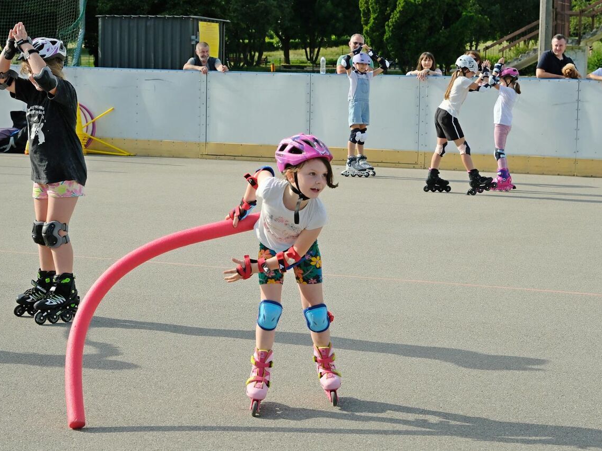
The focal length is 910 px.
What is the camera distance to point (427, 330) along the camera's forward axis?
5962mm

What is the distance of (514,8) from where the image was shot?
65.0 meters

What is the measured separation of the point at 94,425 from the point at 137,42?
66.3 feet

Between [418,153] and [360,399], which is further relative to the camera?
[418,153]

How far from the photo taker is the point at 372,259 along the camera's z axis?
8209 millimetres

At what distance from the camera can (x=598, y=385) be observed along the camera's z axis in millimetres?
4913

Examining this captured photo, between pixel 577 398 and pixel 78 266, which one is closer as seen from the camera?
pixel 577 398

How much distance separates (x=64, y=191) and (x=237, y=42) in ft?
181

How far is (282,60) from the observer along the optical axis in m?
73.5

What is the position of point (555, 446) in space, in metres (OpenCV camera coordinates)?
(1.14, 0.99, 4.08)

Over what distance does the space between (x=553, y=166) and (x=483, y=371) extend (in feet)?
34.4

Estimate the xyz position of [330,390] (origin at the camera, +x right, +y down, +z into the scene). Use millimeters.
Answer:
(148, 826, 4562)

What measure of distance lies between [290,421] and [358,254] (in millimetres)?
4176

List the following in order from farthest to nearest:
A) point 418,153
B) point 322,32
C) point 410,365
point 322,32
point 418,153
point 410,365

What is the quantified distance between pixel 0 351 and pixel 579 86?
11.6 m

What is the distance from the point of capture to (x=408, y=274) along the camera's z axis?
7.64 metres

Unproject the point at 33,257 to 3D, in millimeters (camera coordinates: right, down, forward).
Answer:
(-2364, 285, 8070)

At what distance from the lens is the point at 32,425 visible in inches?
167

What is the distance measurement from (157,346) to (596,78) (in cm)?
1103

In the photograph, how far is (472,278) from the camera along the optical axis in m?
7.52

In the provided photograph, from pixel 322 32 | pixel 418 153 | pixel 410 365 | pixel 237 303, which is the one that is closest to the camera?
pixel 410 365

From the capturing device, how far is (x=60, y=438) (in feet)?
13.5

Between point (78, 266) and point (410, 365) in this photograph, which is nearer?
point (410, 365)
